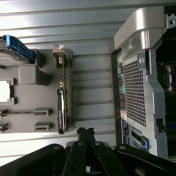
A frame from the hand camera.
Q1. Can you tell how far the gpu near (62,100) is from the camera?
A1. approx. 11 in

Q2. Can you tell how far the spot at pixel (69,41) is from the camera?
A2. approx. 14 in

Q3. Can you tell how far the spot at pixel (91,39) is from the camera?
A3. approx. 15 in

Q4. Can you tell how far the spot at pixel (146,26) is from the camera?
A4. approx. 8 in

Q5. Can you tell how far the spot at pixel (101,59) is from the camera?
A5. approx. 15 in

